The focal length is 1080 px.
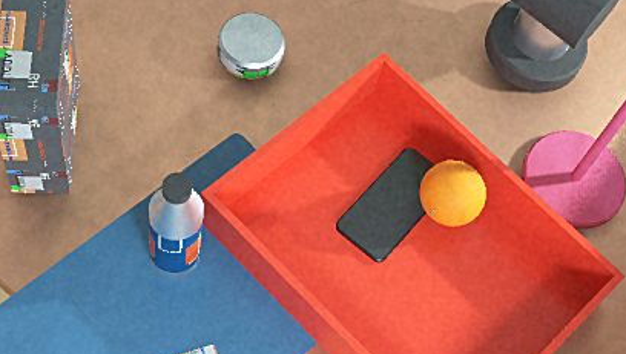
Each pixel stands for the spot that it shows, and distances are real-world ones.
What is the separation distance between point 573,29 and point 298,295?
1.544 ft

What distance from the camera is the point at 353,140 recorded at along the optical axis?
1.36 meters

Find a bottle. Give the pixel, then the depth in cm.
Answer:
(175, 227), 113.4 cm

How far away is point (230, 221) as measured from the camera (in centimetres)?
120.8

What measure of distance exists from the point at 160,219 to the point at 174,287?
139 millimetres

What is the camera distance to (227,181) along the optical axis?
1.23 metres

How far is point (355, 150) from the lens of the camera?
4.436 feet

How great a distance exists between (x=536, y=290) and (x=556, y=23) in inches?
12.96

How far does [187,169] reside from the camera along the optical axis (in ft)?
4.31

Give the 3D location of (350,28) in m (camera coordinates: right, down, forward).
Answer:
(0.050, -0.199, 1.441)

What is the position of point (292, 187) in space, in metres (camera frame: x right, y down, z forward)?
(-0.025, 0.013, 1.318)

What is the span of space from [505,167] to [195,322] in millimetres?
407

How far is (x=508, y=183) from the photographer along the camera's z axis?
50.71 inches

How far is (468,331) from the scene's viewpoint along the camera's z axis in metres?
1.26

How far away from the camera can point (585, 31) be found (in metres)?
1.30

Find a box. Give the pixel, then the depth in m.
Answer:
[36,88], 1.114 m

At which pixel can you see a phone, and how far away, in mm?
[387, 207], 1312 mm
